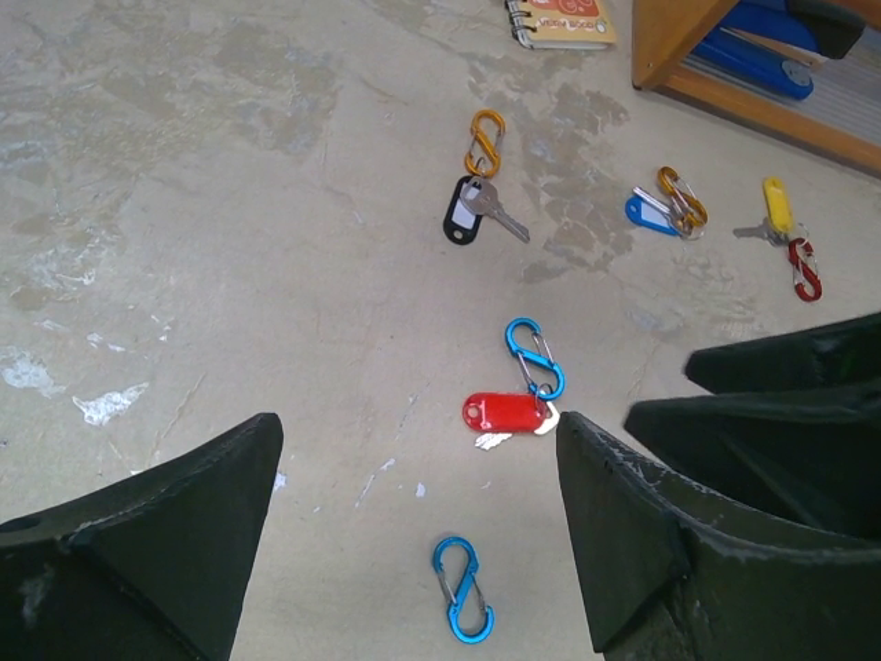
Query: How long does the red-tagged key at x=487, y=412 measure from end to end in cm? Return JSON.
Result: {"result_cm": 4.9}
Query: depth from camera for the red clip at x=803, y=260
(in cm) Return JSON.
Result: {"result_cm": 41.1}
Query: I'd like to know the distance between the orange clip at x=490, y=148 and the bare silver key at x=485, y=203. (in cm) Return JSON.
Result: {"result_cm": 3.9}
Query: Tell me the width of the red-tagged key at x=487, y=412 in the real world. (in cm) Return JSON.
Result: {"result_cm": 2.1}
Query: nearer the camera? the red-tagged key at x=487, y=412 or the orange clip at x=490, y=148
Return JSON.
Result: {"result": "red-tagged key"}
